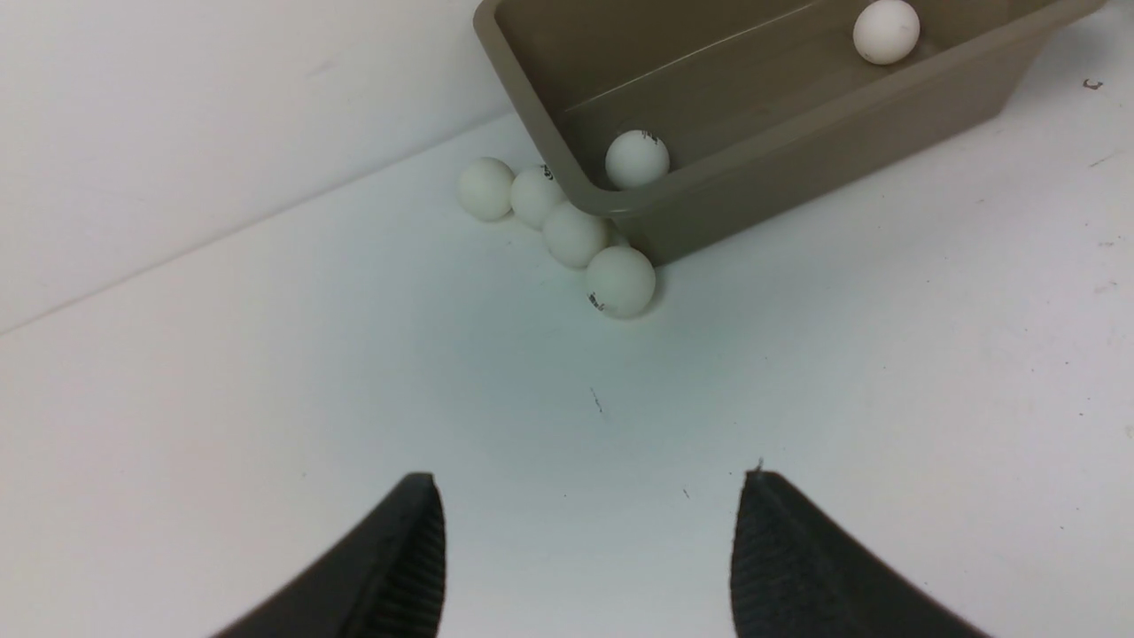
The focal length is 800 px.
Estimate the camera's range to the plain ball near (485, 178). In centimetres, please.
50.6 cm
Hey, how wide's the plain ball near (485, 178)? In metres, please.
0.033 m
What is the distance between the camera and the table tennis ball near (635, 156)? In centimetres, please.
46.2 cm
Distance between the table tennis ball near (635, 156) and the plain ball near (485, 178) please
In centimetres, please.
10.2 cm
